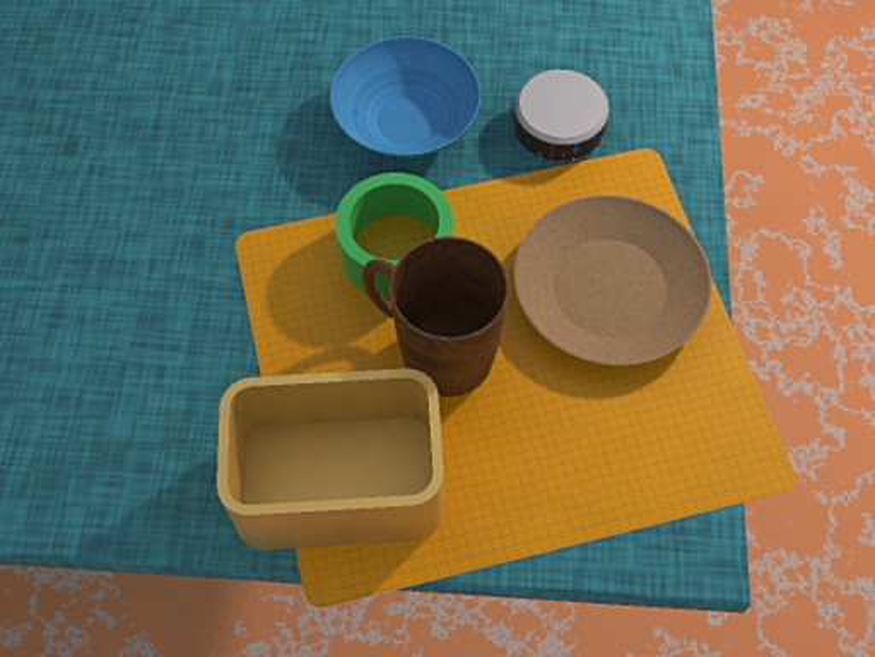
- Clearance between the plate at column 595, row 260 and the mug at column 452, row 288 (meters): 0.030
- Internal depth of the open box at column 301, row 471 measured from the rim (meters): 0.075
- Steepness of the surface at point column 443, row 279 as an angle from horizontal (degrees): 86
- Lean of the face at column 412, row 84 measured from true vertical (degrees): 57
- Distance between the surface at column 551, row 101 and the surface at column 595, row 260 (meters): 0.155
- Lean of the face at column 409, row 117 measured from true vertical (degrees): 90
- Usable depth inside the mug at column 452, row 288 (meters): 0.110
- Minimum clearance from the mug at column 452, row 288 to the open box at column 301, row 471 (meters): 0.015
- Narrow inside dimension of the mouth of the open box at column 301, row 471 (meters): 0.091
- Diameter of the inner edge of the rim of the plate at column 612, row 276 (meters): 0.161
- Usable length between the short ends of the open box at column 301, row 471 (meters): 0.145
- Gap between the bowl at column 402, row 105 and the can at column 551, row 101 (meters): 0.032
